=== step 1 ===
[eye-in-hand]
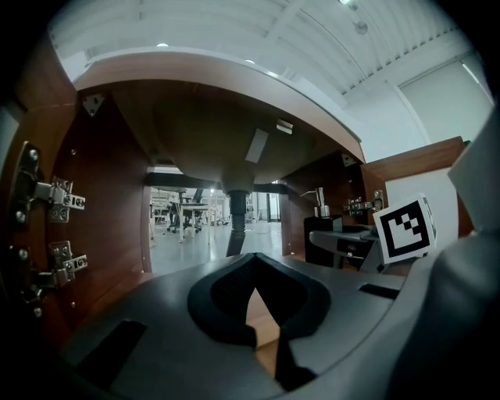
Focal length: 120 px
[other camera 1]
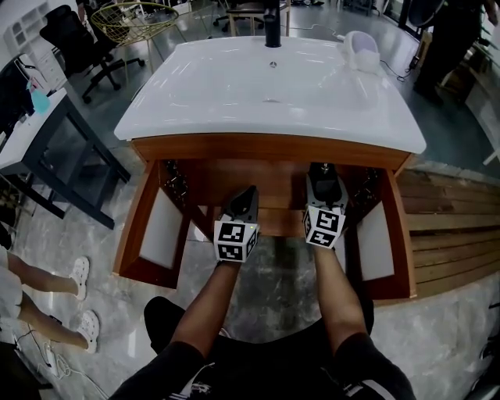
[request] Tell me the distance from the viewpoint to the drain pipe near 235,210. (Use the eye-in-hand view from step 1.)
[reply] 264 millimetres
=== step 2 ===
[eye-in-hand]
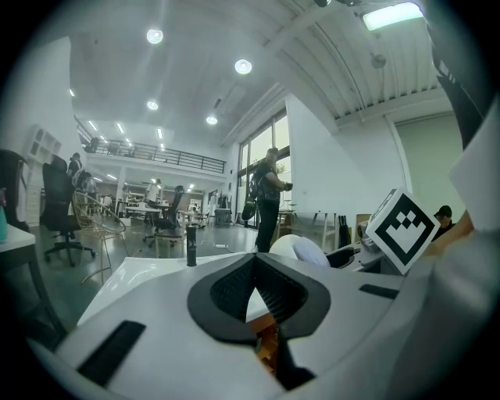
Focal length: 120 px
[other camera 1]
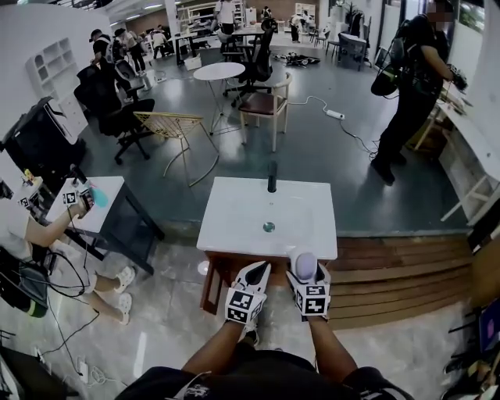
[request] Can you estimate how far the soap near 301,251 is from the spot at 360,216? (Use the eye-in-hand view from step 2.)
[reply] 2258 millimetres
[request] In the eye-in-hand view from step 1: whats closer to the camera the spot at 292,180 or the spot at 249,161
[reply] The spot at 249,161
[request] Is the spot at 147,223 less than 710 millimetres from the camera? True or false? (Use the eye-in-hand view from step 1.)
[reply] True
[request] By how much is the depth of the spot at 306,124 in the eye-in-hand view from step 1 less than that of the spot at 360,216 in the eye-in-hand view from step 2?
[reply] 1425 millimetres
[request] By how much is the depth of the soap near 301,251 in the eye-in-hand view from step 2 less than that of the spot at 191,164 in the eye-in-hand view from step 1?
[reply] 56 millimetres
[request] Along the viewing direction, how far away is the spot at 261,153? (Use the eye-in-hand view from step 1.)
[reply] 226 millimetres
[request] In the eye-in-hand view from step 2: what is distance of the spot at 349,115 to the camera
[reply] 1603 millimetres
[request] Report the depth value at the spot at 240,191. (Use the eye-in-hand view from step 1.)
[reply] 263 millimetres
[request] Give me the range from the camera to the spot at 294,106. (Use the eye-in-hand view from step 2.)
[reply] 2864 millimetres
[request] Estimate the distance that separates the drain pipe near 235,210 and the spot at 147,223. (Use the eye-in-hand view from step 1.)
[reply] 332 millimetres
